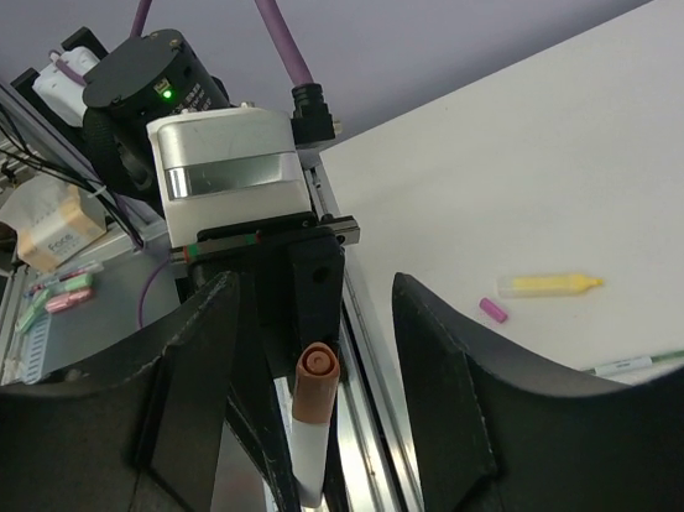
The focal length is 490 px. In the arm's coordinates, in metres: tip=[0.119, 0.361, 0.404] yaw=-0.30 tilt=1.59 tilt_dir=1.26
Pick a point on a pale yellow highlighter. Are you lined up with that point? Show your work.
Pale yellow highlighter: at (539, 286)
Where the gripper would land, going straight down: below the image
Offset right in the image ≈ 0.111 m
Offset up in the image ≈ 0.203 m
Image right, in the arm's axes = (cos(yaw), sin(yaw)) = (cos(-0.30), sin(-0.30)) = (0.955, -0.296)
Image up, in the arm's axes = (-sin(yaw), cos(yaw)) = (0.296, 0.955)
Move = offset right × image right + offset up × image up = 0.111 × (0.955, -0.296) + 0.203 × (0.296, 0.955) = (0.166, 0.161) m
New position = tip + move = (0.119, 0.361) + (0.166, 0.161) = (0.285, 0.522) m
Distance to move = √(0.166² + 0.161²) = 0.231 m
Lined up (within 0.02 m)? 0.231 ≥ 0.02, so no
